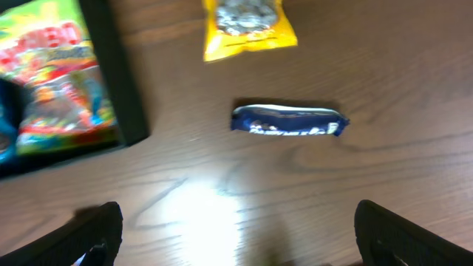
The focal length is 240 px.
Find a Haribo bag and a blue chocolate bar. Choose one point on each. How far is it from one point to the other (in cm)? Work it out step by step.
Haribo bag: pixel (48, 61), depth ≈ 25.4 cm
Blue chocolate bar: pixel (263, 119), depth ≈ 30.1 cm
Offset in the image plane ≈ 24.3 cm
Depth offset = 30.1 - 25.4 = 4.7 cm
Total distance = √(offset in the image plane² + depth offset²) = √(24.3² + 4.7²) = 24.8 cm
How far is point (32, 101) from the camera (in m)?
0.29
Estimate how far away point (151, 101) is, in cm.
31.5
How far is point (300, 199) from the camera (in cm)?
34.0
